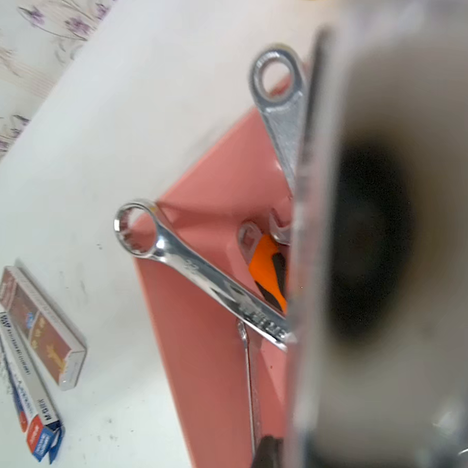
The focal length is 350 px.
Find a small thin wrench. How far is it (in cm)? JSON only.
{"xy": [169, 250], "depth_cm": 20.4}
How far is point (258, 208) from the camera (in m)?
0.261
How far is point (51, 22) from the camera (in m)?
0.429
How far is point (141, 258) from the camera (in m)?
0.214
